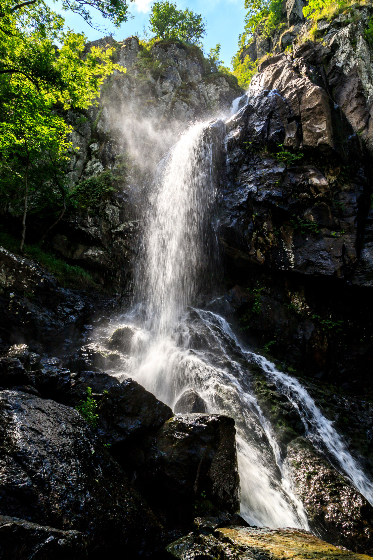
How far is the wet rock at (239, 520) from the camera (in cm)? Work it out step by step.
Endpoints: (228, 523), (250, 525)
True size ≈ 30.9 cm
Size in the image = √((250 − 228)² + (525 − 523)²) = 22 px
Focal length ≈ 240 px
Depth = focal length × true size ÷ size in the image = 240 × 30.9 ÷ 22 = 337.1 cm
